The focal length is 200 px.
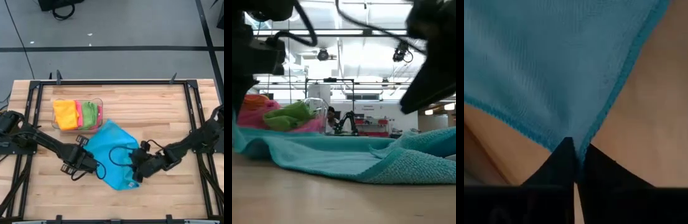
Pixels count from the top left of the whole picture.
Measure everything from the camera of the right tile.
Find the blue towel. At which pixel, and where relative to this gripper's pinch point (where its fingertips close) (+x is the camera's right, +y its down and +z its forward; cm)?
(539, 74), offset (-2.5, -4.5, 2.3)

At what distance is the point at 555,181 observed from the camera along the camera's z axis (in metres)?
0.06

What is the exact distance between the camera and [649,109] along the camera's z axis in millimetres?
133

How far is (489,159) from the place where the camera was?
7.44 inches

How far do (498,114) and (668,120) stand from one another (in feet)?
0.40

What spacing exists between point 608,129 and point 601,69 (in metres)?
0.04

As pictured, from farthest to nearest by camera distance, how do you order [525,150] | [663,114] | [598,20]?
[525,150] > [663,114] > [598,20]

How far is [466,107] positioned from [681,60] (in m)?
0.16

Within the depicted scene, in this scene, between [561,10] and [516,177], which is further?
[516,177]

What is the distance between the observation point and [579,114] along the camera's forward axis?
139mm

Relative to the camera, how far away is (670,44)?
113 mm

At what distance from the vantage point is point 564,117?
14.2 centimetres

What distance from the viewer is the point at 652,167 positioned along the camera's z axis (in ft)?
0.51

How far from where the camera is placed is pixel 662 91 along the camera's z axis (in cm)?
12.6

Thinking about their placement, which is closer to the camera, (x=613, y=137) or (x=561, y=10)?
(x=561, y=10)

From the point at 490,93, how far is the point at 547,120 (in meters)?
0.05

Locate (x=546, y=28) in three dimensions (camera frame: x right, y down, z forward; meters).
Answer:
(-0.018, -0.050, 0.118)

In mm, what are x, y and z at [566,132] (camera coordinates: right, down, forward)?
(-7, 15, 145)
